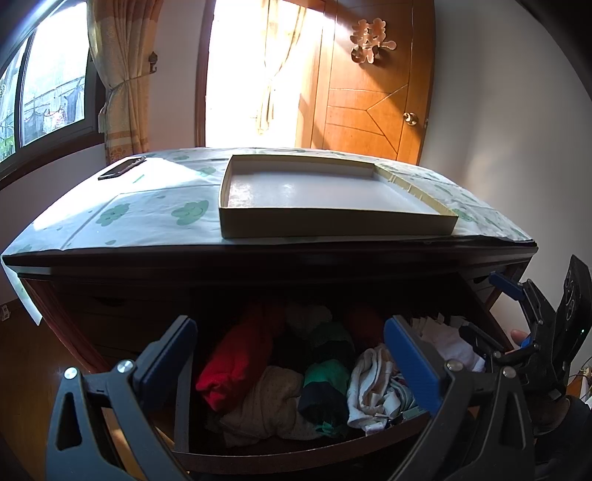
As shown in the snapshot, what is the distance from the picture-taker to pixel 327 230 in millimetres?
197

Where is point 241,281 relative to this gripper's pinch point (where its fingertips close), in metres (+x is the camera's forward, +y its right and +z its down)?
(0.064, -0.043, -0.013)

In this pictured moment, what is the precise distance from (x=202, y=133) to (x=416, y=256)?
3.992ft

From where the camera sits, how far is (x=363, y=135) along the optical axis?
1141 millimetres

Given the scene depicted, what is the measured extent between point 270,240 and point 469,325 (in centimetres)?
18.1

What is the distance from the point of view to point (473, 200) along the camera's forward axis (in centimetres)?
46.1

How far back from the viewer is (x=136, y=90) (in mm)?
655

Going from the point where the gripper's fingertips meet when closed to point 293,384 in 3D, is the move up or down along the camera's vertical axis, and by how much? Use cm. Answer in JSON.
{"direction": "down", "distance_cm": 7.3}

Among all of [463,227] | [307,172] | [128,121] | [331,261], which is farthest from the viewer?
[128,121]

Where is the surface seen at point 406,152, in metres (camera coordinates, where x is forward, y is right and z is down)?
(0.971, 0.582, -0.524)

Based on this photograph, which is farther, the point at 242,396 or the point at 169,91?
the point at 169,91

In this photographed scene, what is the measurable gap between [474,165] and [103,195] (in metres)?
1.20

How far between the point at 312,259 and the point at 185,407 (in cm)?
15.6

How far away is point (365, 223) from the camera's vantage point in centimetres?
19.9

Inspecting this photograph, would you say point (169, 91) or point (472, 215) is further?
point (169, 91)

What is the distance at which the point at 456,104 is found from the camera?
0.66m

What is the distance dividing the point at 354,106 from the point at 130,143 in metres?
1.23

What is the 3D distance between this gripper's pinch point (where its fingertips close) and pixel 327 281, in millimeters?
89

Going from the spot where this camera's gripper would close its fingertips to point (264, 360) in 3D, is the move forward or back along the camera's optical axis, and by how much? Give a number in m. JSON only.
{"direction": "forward", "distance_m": 0.056}

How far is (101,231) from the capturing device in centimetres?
17.9

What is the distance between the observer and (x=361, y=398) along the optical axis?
15.1 cm

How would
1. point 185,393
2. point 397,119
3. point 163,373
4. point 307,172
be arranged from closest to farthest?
1. point 163,373
2. point 185,393
3. point 307,172
4. point 397,119

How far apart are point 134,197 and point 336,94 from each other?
4.694 feet

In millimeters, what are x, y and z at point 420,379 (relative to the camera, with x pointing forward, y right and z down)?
(63, 46, 43)

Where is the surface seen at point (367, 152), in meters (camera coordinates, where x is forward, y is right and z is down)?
(1.156, 0.436, -0.585)

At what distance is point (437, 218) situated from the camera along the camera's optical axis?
0.704 feet

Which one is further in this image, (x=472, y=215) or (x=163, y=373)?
(x=472, y=215)
